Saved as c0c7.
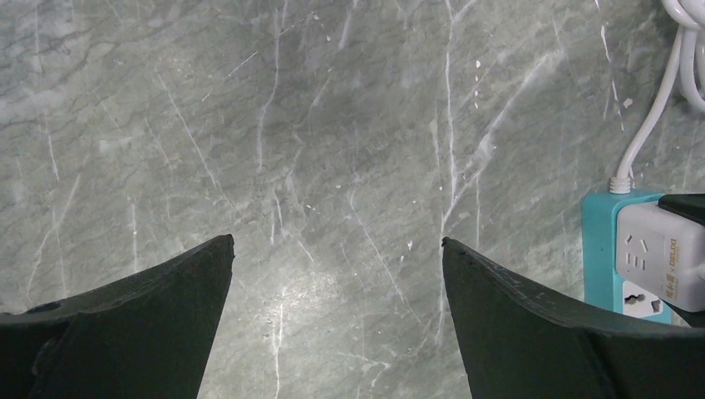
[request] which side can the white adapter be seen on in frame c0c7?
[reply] right
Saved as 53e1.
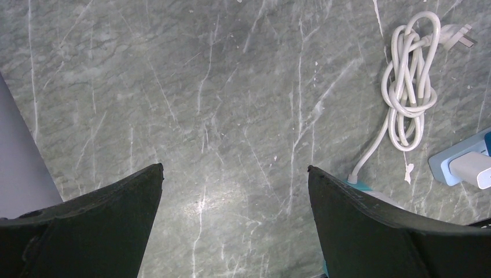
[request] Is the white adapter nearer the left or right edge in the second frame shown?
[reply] right
